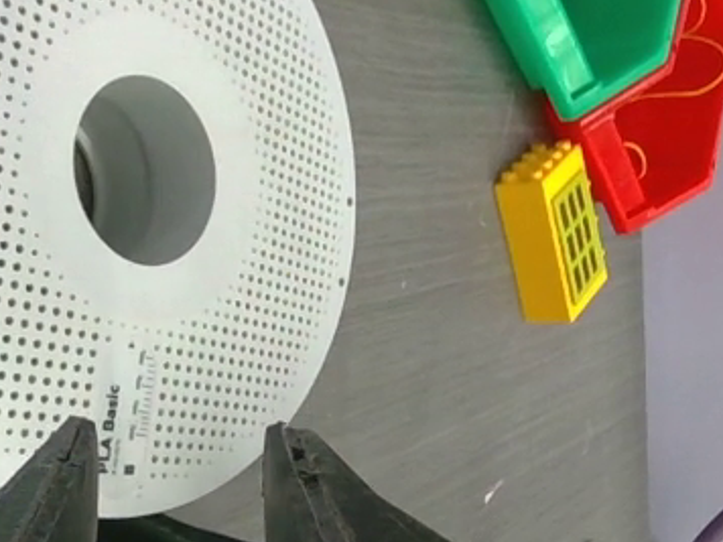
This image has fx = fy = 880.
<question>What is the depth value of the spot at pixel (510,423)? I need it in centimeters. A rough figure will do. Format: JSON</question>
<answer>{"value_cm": 58}</answer>
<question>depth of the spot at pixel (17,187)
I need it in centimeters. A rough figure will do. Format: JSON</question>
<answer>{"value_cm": 21}</answer>
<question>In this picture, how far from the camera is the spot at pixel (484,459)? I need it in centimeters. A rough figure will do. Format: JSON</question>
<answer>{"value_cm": 55}</answer>
